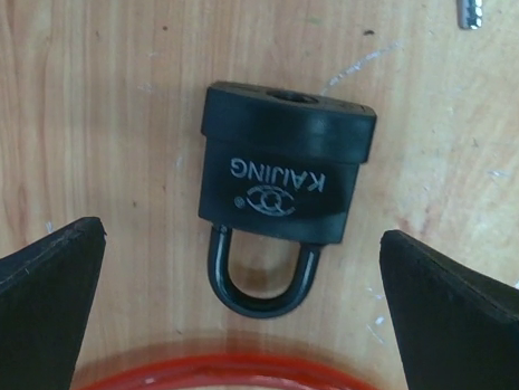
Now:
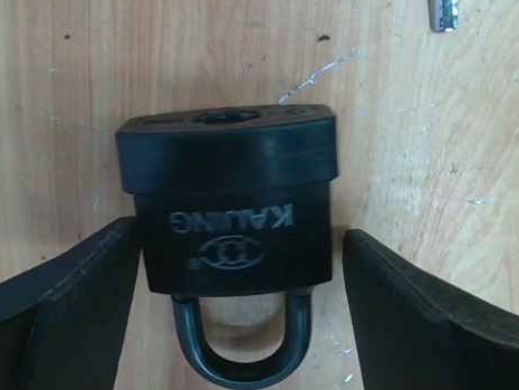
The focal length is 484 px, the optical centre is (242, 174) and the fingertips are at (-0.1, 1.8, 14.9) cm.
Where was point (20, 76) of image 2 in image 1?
[127, 58]
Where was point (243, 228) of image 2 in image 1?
[285, 184]
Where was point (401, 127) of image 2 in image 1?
[431, 108]
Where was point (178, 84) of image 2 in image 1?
[249, 67]
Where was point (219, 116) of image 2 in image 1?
[286, 95]
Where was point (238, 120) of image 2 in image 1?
[300, 101]
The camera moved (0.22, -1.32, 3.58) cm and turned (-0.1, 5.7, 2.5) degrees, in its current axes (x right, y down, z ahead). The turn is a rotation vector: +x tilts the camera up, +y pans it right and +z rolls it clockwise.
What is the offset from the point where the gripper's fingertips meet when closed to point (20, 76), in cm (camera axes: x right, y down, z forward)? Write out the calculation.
Match in image 1: (127, 58)
Lens distortion: small
With the camera's turn undone = (127, 58) rotated by (0.1, -5.7, -2.5) degrees = (69, 60)
Disparity in x = 69 - 20 = 49 px
Pixels from centre = 69 - 242 = -173 px
Depth = (focal length * move right - pixels from centre * move ahead) / disparity = (484 * 0.22 - (-173) * 3.58) / 49 = (106.48 - (-619.34)) / 49 = 725.82 / 49 = 14.8 cm
Right of the camera = (x - centre x) * depth / focal length = (20 - 242) * 14.8 / 484 = -6.8 cm
Down from the camera = (y - centre y) * depth / focal length = (76 - 174) * 14.8 / 484 = -3.0 cm
From the fingertips = (right, down, depth) - fingertips = (-6.8, -3.0, 14.8) - (-0.1, 1.8, 14.9) = (-6.7, -4.8, -0.1) cm
Between the fingers? no
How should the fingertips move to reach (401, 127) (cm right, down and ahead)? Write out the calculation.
Match in image 1: (431, 108)
Lens distortion: small
With the camera's turn undone = (431, 108) rotated by (0.1, -5.7, -2.5) degrees = (375, 102)
Disparity in x = 375 - 401 = -26 px
Pixels from centre = 375 - 242 = 133 px
Depth = (focal length * move right - pixels from centre * move ahead) / disparity = (484 * 0.22 - 133 * 3.58) / (-26) = (106.48 - 476.14) / (-26) = -369.66 / (-26) = 14.2 cm
Right of the camera = (x - centre x) * depth / focal length = (401 - 242) * 14.2 / 484 = 4.7 cm
Down from the camera = (y - centre y) * depth / focal length = (127 - 174) * 14.2 / 484 = -1.4 cm
From the fingertips = (right, down, depth) - fingertips = (4.7, -1.4, 14.2) - (-0.1, 1.8, 14.9) = (4.8, -3.2, -0.7) cm
Between the fingers? no
